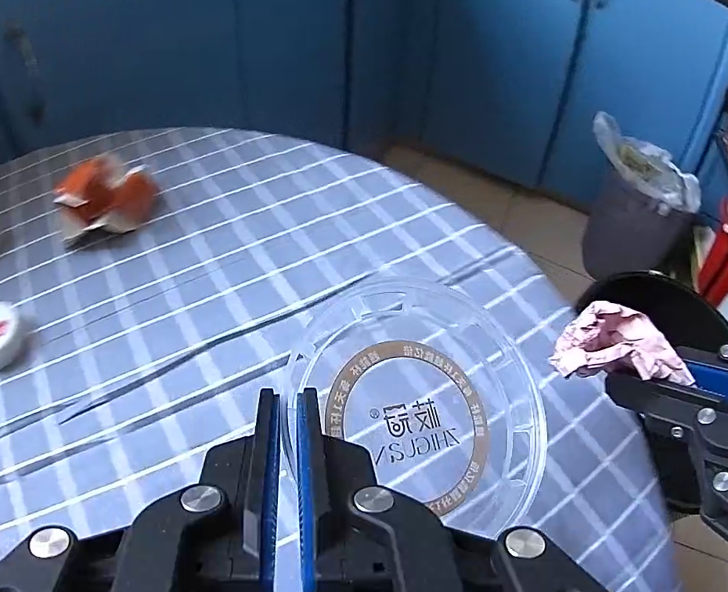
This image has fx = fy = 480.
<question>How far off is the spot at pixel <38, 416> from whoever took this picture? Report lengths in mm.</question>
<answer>184mm.</answer>
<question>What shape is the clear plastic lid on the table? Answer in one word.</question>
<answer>Round</answer>
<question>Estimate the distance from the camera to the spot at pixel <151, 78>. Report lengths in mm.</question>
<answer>491mm.</answer>
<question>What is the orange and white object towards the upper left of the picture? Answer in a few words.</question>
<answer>A crumpled piece of packaging or paper</answer>
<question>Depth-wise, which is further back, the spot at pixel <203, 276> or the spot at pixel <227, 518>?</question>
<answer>The spot at pixel <203, 276>.</answer>
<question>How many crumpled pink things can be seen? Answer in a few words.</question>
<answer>Just one</answer>
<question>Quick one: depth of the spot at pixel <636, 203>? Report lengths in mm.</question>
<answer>974mm.</answer>
